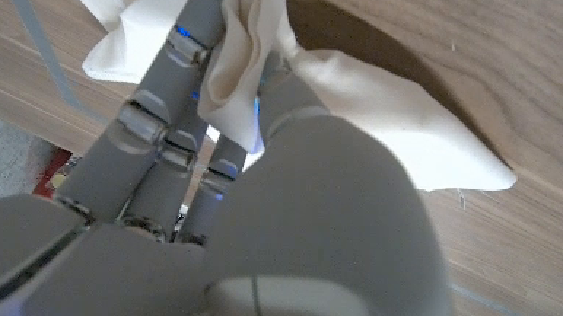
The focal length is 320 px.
Pixel (72,120) is how far from the camera?
approximately 16.6 inches
Pixel (417,18) — depth?
approximately 6.0 inches
For this image, determine the depth of pixel (458,131).
approximately 7.1 inches
Pixel (43,168) or pixel (59,95): which one is nearer the camera?
pixel (59,95)
Estimate the real-world distance between pixel (458,131) and pixel (417,18).
approximately 2.4 inches
